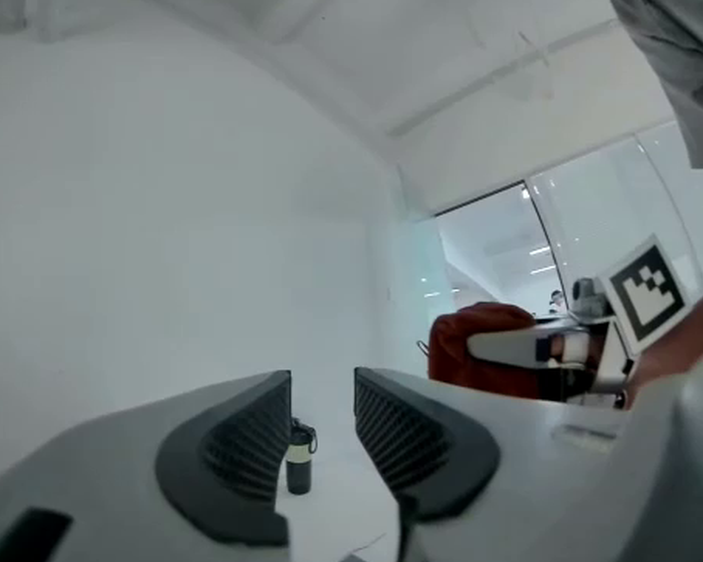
How far off is the spot at (319, 220) from whoever took this picture? Report lengths in inches. Number only. 39.8
How far does the camera sit from the spot at (366, 243)? Report lengths in inches. Number only. 50.1
The spot at (412, 118) from the spot at (102, 215), distance? Report lengths in inches. Number only. 114.7
Tell me the distance between the camera and the spot at (102, 215). Report lengths in inches. Number only. 14.7
Which is further into the scene, the spot at (299, 438) or the spot at (397, 123)? spot at (397, 123)
